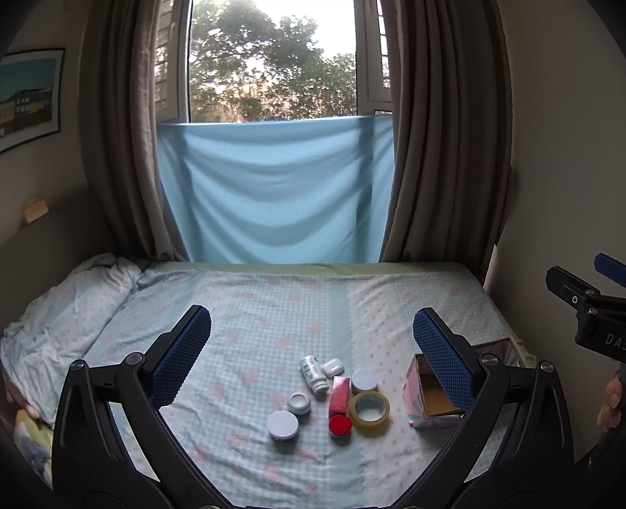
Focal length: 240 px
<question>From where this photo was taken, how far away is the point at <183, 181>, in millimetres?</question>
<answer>1129 millimetres.</answer>
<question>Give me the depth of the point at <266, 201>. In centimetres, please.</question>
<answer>117.0 centimetres.</answer>
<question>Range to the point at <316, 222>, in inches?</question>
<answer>47.8 inches.</answer>
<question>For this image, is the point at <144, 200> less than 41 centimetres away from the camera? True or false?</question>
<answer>False.</answer>
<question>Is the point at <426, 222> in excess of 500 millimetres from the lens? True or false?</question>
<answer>True.</answer>
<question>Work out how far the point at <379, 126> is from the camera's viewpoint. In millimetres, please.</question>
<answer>994 millimetres.</answer>
